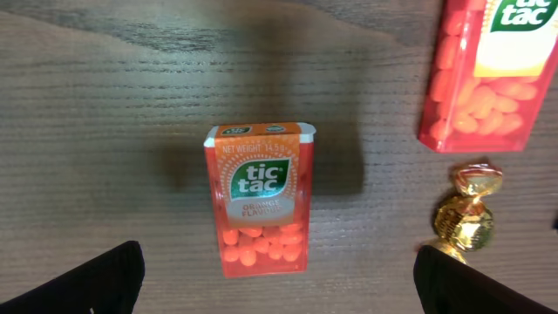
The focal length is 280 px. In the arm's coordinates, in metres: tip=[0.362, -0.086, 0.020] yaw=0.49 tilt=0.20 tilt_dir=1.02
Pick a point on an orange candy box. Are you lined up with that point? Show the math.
Orange candy box: at (261, 200)
Spot straight below the gripper: (269, 234)
Gap right in the picture ≈ -0.002 m
Gap up in the picture ≈ 0.017 m
Picture right, in the arm's axes = (cos(yaw), sin(yaw)) = (cos(0.49), sin(0.49)) = (0.882, 0.471)
Picture up, in the arm's axes = (-sin(yaw), cos(yaw)) = (-0.471, 0.882)
Move = gap right × picture right + gap up × picture up = -0.002 × (0.882, 0.471) + 0.017 × (-0.471, 0.882) = (-0.010, 0.014) m
Target = tip + move = (0.362, -0.086) + (-0.010, 0.014) = (0.352, -0.072) m
Distance to move = √((-0.010)² + 0.014²) = 0.017 m
Lined up (within 0.02 m)? 0.017 < 0.02, so yes
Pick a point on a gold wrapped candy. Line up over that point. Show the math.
Gold wrapped candy: at (466, 210)
Spot straight below the gripper: (269, 234)
Gap right in the picture ≈ 0.085 m
Gap up in the picture ≈ 0.004 m
Picture right, in the arm's axes = (cos(yaw), sin(yaw)) = (cos(0.49), sin(0.49)) = (0.882, 0.471)
Picture up, in the arm's axes = (-sin(yaw), cos(yaw)) = (-0.471, 0.882)
Move = gap right × picture right + gap up × picture up = 0.085 × (0.882, 0.471) + 0.004 × (-0.471, 0.882) = (0.073, 0.044) m
Target = tip + move = (0.362, -0.086) + (0.073, 0.044) = (0.435, -0.042) m
Distance to move = √(0.073² + 0.044²) = 0.085 m
Lined up before the move (within 0.02 m)? 0.085 ≥ 0.02, so no
